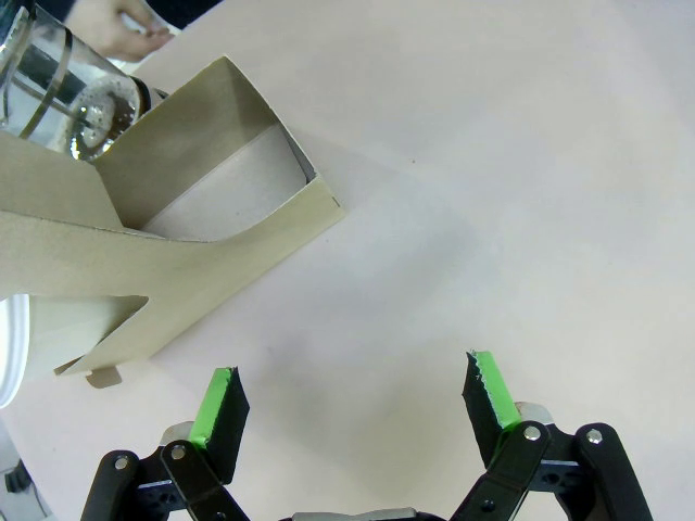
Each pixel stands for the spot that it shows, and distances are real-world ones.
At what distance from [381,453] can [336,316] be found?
0.095m

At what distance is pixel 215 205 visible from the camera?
0.262 meters

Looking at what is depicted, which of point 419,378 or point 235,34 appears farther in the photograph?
point 235,34

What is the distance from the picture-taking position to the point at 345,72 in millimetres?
258

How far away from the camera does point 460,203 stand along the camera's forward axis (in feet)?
0.788

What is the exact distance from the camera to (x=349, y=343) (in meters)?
0.243

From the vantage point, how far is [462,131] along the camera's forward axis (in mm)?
243

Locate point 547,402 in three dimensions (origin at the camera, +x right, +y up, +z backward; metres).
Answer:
(0.130, -0.088, -0.223)

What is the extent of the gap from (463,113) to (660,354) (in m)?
0.223

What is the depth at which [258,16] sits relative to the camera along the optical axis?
0.892ft

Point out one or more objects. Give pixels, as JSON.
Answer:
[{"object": "French press", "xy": [61, 93]}]

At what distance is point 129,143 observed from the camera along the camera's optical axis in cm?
18.3

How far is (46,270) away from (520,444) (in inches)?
5.89

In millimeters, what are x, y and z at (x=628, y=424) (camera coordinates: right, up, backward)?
(199, -112, -212)

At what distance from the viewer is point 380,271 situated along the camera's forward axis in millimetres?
244

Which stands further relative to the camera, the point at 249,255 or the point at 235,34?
the point at 235,34

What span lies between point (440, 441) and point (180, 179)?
24.3 cm

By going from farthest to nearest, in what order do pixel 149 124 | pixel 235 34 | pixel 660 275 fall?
pixel 235 34
pixel 660 275
pixel 149 124
